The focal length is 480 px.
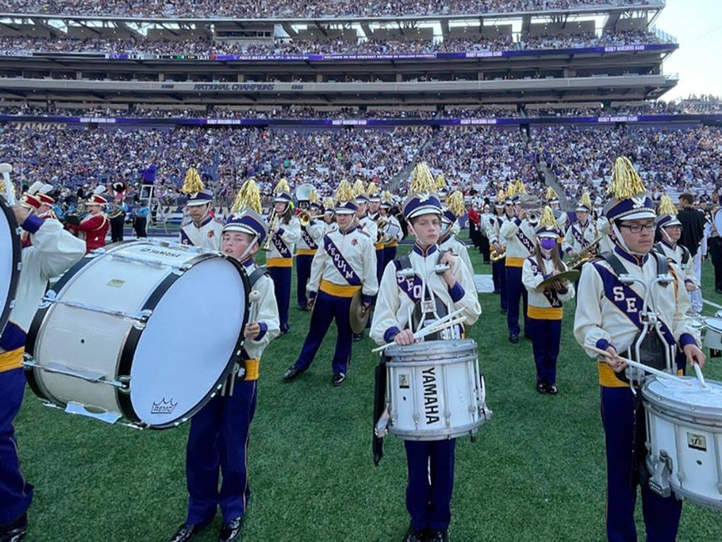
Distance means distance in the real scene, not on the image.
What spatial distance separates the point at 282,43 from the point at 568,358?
43.9 metres

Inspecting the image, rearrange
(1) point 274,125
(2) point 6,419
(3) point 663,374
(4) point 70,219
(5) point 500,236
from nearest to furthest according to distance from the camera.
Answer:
(3) point 663,374, (2) point 6,419, (5) point 500,236, (4) point 70,219, (1) point 274,125

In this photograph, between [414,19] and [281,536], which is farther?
[414,19]

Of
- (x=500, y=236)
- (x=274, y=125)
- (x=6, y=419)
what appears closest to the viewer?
(x=6, y=419)

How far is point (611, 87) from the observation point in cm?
3880

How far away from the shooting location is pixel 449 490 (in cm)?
283

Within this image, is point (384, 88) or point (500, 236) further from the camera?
point (384, 88)

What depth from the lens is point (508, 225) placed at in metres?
7.57

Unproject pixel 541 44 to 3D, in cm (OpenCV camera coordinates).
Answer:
(1480, -1852, 3928)

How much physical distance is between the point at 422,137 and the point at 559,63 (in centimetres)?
1354

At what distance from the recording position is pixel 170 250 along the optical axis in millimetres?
2491

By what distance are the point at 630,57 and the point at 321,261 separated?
141 ft

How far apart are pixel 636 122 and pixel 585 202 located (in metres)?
32.6

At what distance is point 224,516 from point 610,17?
48.1m

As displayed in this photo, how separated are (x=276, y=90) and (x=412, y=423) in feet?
139

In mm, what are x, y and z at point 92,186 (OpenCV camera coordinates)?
(-17304, -5449, 30320)

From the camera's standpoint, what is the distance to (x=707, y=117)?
118ft

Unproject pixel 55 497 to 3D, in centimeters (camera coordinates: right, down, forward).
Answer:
(-223, 165, 342)

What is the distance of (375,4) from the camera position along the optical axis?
44539 millimetres

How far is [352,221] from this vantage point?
6.07m

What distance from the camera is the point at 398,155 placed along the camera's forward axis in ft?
118

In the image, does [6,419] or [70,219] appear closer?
[6,419]

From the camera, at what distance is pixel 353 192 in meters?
8.87
